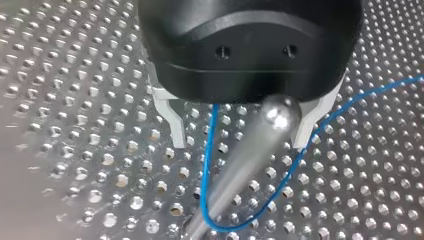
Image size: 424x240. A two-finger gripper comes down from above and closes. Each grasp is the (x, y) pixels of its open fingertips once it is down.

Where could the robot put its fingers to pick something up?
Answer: [[193, 136], [223, 144]]

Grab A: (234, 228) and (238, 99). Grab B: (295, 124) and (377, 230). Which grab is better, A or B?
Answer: A

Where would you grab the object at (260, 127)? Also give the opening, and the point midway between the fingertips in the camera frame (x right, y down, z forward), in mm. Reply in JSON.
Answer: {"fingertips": [[191, 169], [294, 144]], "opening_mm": 40, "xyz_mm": [11, 9, 105]}

